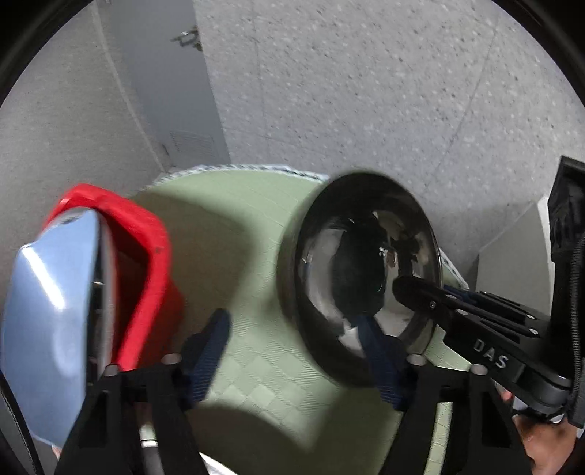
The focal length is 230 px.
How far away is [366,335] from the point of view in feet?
0.310

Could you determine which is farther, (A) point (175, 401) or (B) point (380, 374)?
(B) point (380, 374)

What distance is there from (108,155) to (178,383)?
1773mm

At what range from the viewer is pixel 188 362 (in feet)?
0.222

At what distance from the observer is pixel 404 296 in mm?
140

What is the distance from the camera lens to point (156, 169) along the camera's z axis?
1563 mm

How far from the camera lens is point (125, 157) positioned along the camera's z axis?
1232mm

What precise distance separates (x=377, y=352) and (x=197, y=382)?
69 millimetres

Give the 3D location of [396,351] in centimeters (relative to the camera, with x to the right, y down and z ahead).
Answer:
(4.0, 3.7, 7.4)

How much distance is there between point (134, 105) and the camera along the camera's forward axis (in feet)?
3.272

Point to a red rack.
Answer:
(146, 256)

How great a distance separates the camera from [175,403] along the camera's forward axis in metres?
0.049

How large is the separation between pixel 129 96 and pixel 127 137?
327 mm

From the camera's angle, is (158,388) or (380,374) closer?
(158,388)

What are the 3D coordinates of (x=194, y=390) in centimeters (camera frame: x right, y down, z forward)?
(-3.4, 4.7, 6.3)

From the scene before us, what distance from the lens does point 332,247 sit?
0.158m

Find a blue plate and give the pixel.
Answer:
(51, 303)

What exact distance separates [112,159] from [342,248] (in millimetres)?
1768
